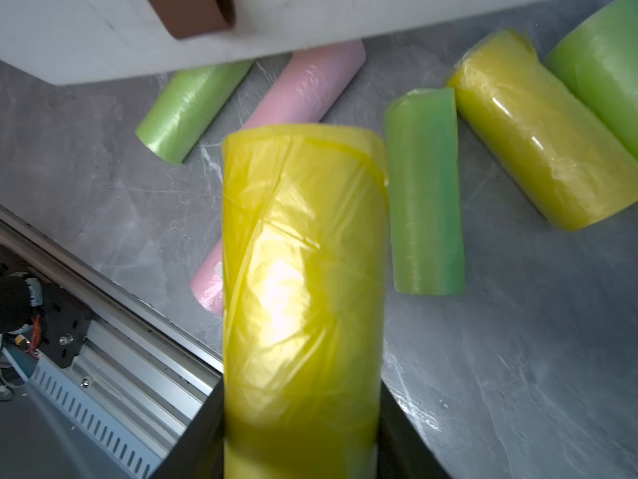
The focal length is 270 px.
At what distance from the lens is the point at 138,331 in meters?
0.290

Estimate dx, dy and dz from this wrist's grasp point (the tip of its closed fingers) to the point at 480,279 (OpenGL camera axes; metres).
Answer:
(0.133, 0.020, -0.127)

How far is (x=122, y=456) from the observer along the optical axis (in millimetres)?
280

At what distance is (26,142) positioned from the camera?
34.5 centimetres

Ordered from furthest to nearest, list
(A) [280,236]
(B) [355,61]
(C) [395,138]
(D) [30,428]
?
(D) [30,428] > (B) [355,61] > (C) [395,138] > (A) [280,236]

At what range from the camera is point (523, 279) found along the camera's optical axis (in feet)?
0.712

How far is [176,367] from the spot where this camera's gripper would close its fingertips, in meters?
0.244

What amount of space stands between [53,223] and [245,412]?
16.70 inches

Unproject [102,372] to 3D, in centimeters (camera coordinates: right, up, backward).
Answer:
(-25.1, -14.3, -29.4)

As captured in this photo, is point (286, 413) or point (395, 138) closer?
point (286, 413)

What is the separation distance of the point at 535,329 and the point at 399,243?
0.391ft

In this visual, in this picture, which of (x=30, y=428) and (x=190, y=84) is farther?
(x=30, y=428)

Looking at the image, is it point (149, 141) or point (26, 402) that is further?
point (26, 402)

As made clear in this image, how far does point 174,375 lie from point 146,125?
24.0cm

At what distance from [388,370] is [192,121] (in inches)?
11.07

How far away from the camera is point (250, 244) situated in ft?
0.218

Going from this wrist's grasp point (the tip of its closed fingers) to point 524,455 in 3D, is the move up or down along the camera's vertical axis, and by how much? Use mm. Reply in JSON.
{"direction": "down", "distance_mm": 98}

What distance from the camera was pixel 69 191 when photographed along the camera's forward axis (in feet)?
1.058

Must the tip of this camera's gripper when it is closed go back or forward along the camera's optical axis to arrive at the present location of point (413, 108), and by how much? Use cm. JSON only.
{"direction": "forward", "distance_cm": 10.2}

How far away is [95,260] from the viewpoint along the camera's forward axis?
1.006 feet

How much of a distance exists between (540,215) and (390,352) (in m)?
0.152

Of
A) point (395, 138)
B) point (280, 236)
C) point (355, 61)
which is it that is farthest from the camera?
point (355, 61)

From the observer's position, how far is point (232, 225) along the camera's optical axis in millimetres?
70

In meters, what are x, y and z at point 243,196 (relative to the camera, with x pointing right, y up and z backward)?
(-0.019, 0.010, -0.067)

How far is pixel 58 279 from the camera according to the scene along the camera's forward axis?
318 millimetres

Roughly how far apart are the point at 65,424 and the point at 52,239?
0.697 feet

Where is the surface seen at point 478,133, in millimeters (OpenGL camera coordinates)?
(120, 75, -211)
